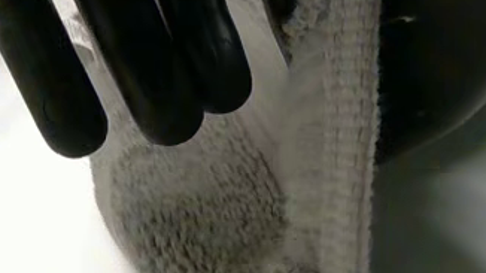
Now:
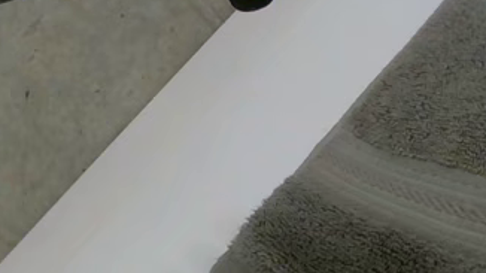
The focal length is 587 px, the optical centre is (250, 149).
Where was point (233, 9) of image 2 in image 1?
out of view
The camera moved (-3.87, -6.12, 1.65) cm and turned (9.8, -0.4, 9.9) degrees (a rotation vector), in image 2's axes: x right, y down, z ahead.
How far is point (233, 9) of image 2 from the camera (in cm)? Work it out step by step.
In image 1: out of view, so can't triangulate
Depth by eye: about 68.8 cm
